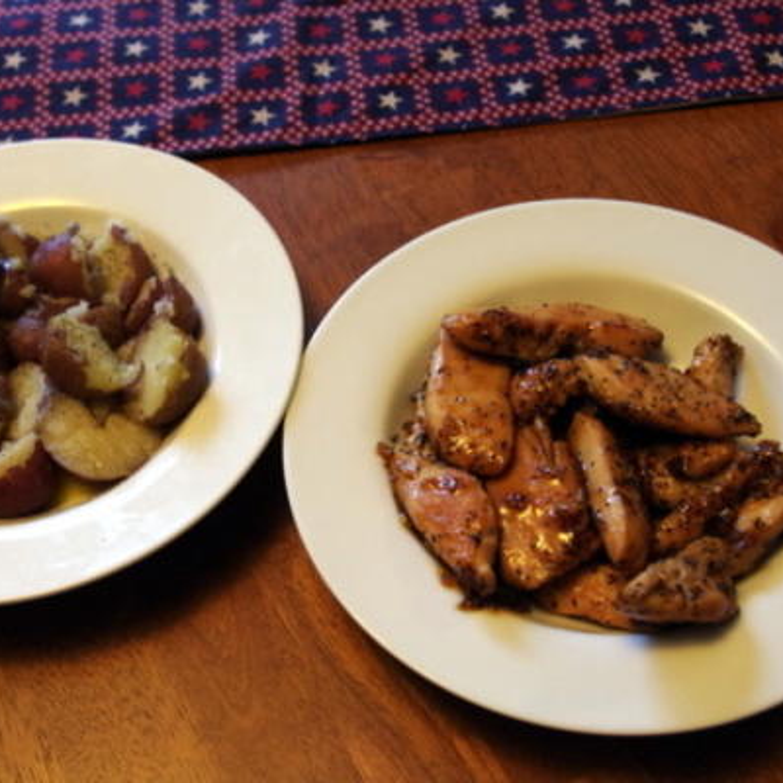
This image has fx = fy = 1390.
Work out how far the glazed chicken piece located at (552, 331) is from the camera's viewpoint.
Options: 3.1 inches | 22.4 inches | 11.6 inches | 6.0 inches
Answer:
22.4 inches
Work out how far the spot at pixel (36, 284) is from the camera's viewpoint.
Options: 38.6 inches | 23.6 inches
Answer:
23.6 inches
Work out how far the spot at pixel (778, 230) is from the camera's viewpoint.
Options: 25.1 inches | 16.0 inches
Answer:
25.1 inches
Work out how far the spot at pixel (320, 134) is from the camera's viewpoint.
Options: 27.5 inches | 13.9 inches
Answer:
27.5 inches
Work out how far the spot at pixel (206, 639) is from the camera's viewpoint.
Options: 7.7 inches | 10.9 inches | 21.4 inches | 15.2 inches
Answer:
21.4 inches
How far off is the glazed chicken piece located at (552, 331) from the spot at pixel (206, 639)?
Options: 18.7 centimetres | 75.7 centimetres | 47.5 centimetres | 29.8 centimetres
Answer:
18.7 centimetres
